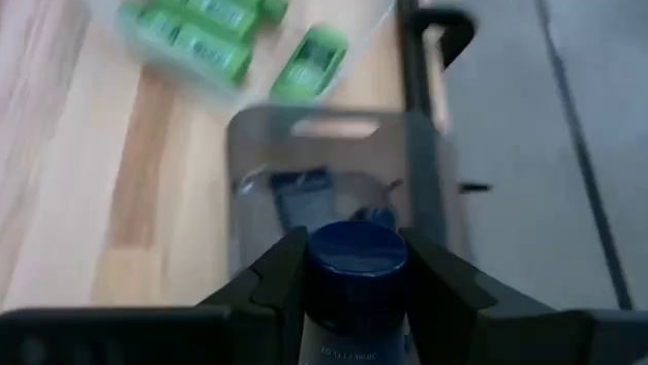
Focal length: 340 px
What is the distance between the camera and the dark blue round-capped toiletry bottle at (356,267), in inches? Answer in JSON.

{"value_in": 3.2}

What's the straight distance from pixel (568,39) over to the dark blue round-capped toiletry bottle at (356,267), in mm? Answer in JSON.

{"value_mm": 2400}

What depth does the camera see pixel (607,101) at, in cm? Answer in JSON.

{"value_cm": 177.8}

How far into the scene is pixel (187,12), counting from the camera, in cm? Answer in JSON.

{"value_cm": 25.5}

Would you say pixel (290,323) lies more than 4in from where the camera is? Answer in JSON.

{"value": false}

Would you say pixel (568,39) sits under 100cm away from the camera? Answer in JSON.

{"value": false}

